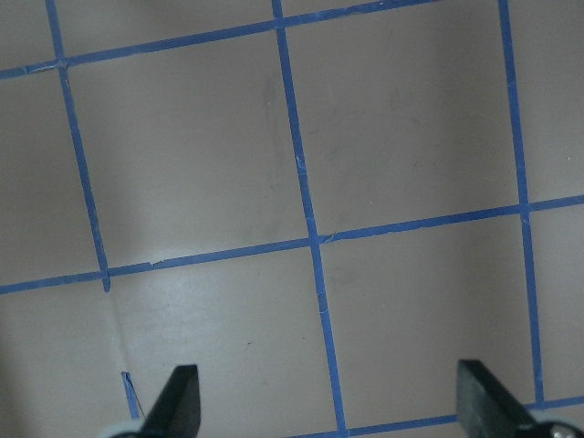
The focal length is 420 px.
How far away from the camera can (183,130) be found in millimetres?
470

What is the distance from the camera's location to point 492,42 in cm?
45.2

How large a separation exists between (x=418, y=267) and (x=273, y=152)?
21.0 cm

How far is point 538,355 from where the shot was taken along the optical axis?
49.7 cm

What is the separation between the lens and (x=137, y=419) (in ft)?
1.696

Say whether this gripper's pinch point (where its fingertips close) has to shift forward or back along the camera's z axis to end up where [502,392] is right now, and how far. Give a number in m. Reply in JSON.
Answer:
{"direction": "back", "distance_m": 0.040}

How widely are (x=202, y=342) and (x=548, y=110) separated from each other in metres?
0.469

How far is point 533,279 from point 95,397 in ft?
1.761

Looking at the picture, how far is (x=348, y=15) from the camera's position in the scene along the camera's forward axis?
450 mm

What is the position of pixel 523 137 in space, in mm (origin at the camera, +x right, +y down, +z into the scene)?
(251, -90, 464)

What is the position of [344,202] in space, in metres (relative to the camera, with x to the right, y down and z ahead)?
(0.057, -0.019, 0.477)

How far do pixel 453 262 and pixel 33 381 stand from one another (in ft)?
1.709

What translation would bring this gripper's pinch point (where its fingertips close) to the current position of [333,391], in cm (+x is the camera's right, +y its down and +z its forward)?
(3.6, 14.8, 34.7)

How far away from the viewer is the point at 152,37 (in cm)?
45.7

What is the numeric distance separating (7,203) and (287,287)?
0.335 m

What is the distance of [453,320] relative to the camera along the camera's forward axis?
1.618ft

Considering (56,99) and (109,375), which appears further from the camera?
(109,375)

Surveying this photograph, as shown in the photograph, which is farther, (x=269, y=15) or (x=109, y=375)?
(x=109, y=375)

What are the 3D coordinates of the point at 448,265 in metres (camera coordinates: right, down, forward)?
(0.176, 0.054, 0.485)

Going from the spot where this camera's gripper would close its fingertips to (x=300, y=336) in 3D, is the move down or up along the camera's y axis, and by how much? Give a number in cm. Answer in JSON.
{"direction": "down", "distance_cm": 8.0}

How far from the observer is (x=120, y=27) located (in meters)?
0.457

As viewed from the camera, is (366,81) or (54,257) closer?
(366,81)

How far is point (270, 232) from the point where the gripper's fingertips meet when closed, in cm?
32.8

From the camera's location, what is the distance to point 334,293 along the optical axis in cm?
49.1

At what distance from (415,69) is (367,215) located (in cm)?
16.6
